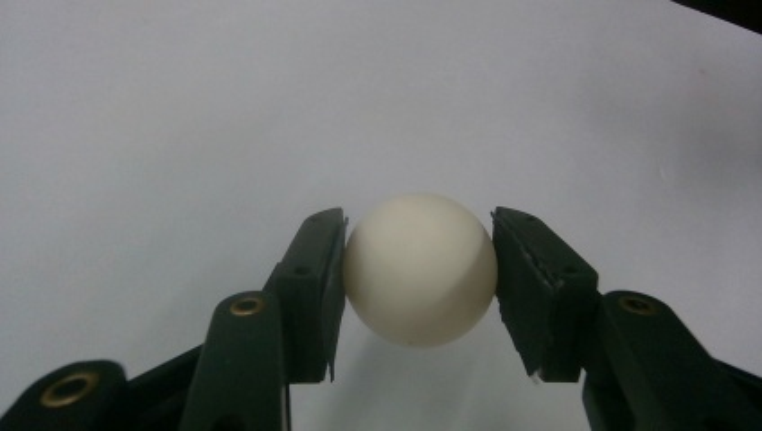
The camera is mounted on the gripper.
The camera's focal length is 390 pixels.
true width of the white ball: 3.5 cm.
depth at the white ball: 7.7 cm.
